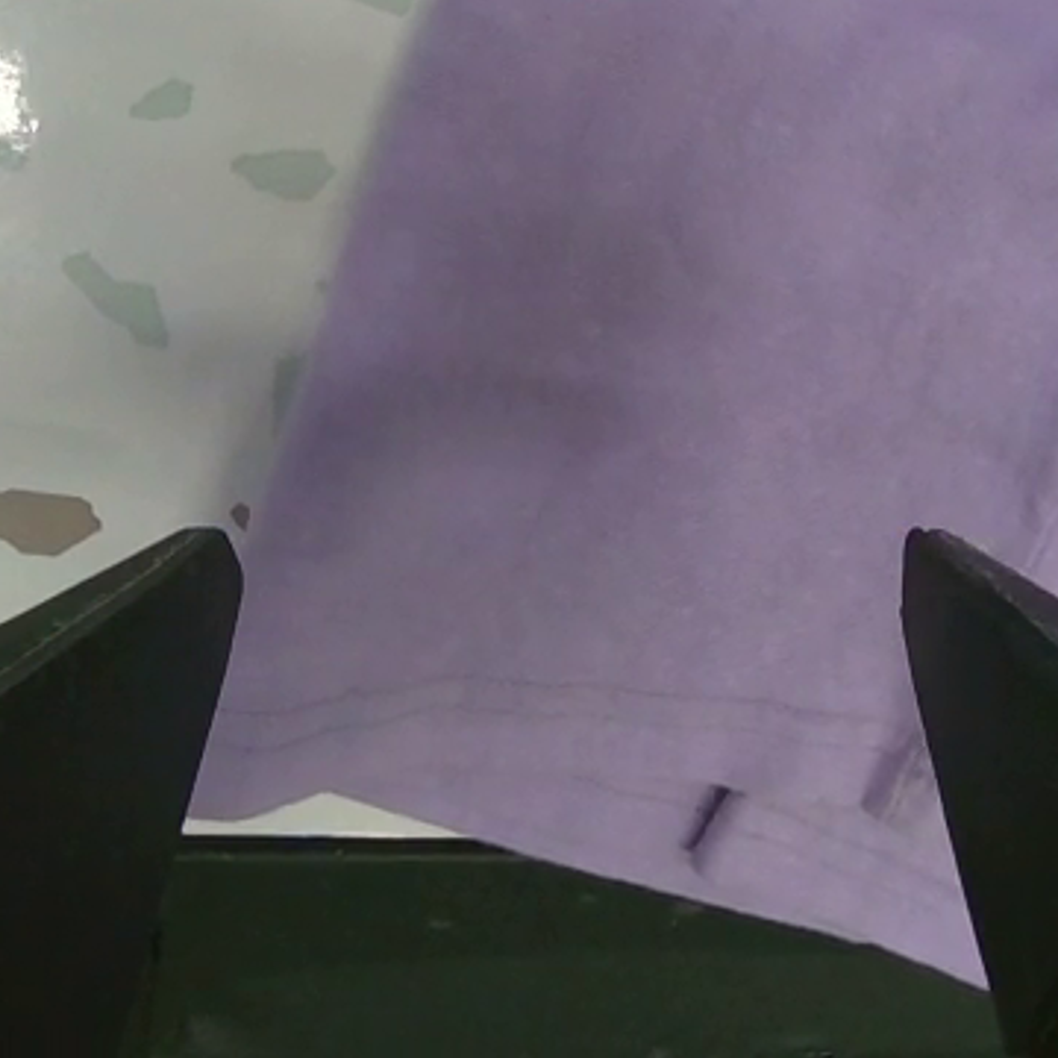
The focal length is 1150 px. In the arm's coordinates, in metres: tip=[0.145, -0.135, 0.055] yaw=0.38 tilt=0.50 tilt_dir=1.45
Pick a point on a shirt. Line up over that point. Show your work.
Shirt: at (551, 415)
Spot straight below the gripper: (502, 399)
Gap right in the picture ≈ 0.008 m
Gap up in the picture ≈ -0.003 m
Picture right, in the arm's axes = (cos(yaw), sin(yaw)) = (cos(0.38), sin(0.38)) = (0.929, 0.371)
Picture up, in the arm's axes = (-sin(yaw), cos(yaw)) = (-0.371, 0.929)
Move = gap right × picture right + gap up × picture up = 0.008 × (0.929, 0.371) + (-0.003) × (-0.371, 0.929) = (0.009, 0.000) m
Goal = tip + move = (0.145, -0.135) + (0.009, 0.000) = (0.154, -0.135) m
Length of the move = √(0.009² + 0.000²) = 0.009 m
Lined up before moving (within 0.02 m)? 0.009 < 0.02, so yes
